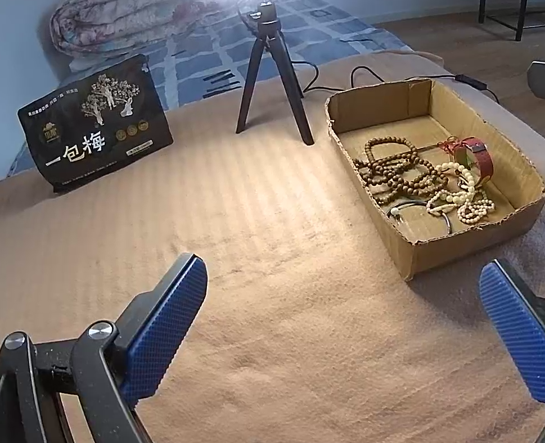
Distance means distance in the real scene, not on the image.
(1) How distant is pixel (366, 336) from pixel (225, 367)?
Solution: 5.0 inches
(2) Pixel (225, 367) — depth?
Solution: 11.4 inches
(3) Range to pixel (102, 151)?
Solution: 19.5 inches
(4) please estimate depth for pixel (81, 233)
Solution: 17.4 inches
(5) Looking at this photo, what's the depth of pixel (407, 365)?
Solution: 10.0 inches
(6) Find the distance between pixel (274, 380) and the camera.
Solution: 10.8 inches
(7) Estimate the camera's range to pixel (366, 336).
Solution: 11.1 inches
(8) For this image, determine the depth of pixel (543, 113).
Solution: 34.7 inches
